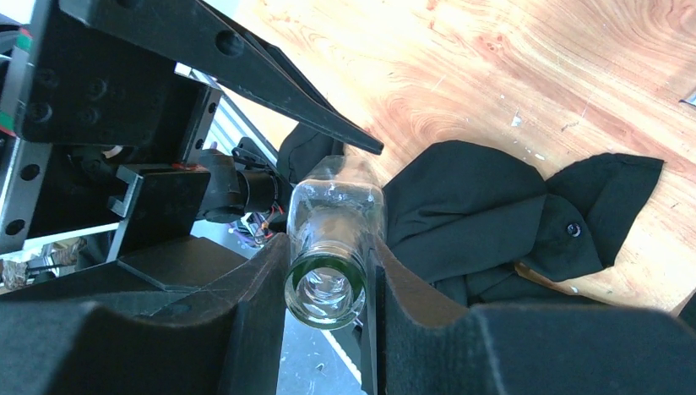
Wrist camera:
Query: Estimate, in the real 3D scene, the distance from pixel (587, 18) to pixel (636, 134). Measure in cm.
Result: About 11.0 cm, straight-line.
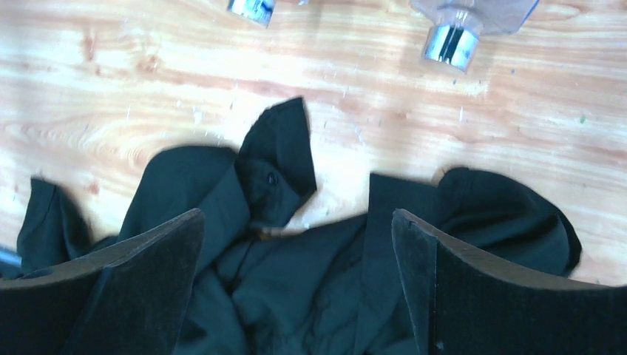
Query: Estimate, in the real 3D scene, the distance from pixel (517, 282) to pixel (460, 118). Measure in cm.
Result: About 24.3 cm, straight-line.
